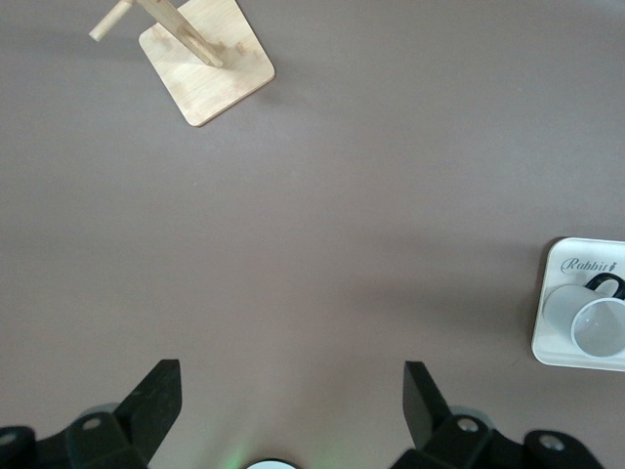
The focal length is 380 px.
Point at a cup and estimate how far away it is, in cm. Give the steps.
Location: (587, 317)
Edge pixels: (583, 285), (583, 354)
Span in pixels = 354 − 285 = 69 px
True span ≈ 10.8 cm
Depth = focal length × true span ÷ span in pixels = 380 × 10.8 ÷ 69 = 59.5 cm
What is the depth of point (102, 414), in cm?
11.3
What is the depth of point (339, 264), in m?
0.64
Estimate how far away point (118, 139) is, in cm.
62.0
